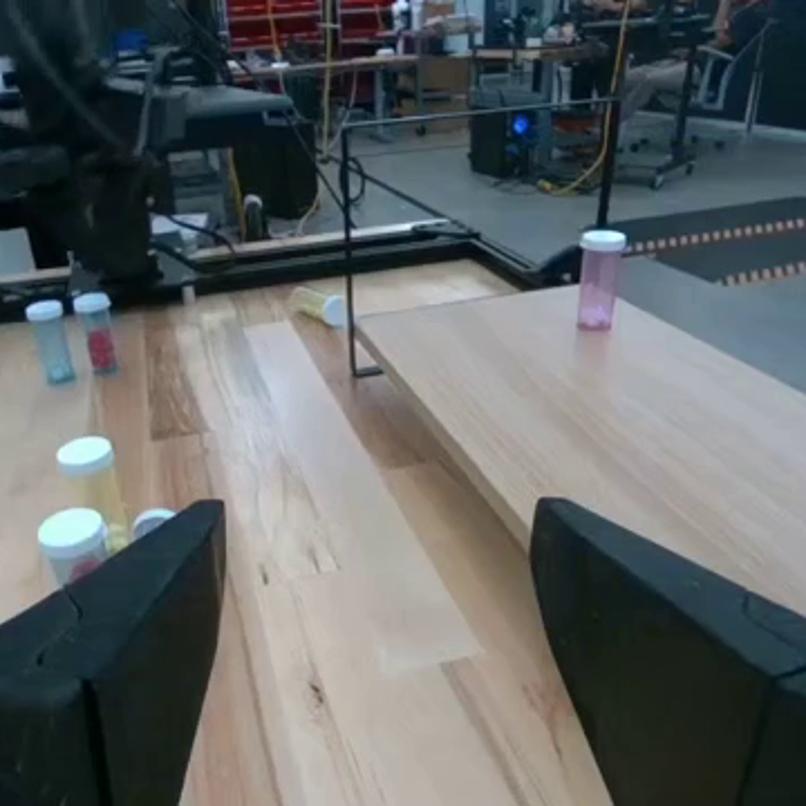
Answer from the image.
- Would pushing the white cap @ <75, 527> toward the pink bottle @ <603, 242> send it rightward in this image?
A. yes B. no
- A.
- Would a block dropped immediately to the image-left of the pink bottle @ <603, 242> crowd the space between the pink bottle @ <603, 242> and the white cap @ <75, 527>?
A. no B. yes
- B.
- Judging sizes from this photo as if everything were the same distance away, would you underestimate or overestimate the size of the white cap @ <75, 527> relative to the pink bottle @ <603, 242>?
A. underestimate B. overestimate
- B.
